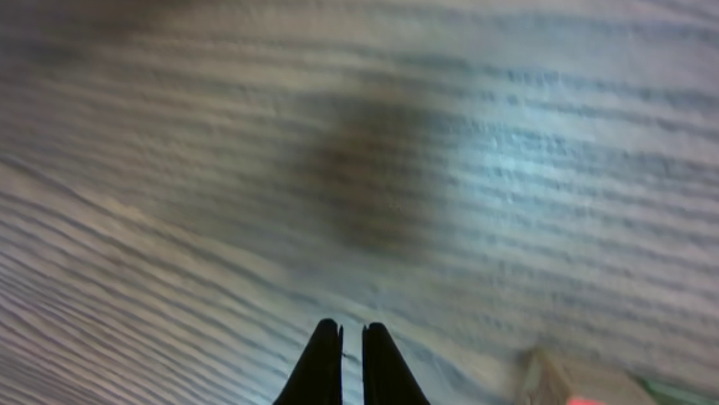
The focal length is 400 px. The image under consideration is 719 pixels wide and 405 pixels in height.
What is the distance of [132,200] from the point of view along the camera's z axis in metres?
0.145

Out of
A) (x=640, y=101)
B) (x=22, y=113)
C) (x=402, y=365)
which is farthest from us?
(x=22, y=113)

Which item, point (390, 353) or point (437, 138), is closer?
point (390, 353)

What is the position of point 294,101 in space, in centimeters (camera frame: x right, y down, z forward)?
(-2.2, -3.4, 13.5)

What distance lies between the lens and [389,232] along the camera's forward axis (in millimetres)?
134

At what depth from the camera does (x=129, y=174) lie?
0.475 feet

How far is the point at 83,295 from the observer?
15.1cm

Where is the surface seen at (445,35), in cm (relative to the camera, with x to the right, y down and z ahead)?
(2.8, -5.4, 12.7)

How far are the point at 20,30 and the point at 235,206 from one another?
10.4 centimetres

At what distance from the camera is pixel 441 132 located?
0.425ft

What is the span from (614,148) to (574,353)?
0.066m

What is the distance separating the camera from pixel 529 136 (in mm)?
126

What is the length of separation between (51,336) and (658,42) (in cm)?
23.3

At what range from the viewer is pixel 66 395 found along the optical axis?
0.155m

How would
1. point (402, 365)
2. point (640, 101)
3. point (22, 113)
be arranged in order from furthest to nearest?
point (22, 113) > point (640, 101) > point (402, 365)

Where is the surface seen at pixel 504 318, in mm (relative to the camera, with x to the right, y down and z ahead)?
(48, 38, 131)

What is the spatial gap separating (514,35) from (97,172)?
152mm

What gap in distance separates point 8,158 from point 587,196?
20.5 centimetres

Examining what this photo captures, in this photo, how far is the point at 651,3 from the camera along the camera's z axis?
119 mm

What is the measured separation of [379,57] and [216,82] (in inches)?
2.23

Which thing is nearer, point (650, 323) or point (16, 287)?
point (650, 323)

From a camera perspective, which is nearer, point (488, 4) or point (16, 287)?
point (488, 4)

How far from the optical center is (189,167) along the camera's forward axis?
0.142m
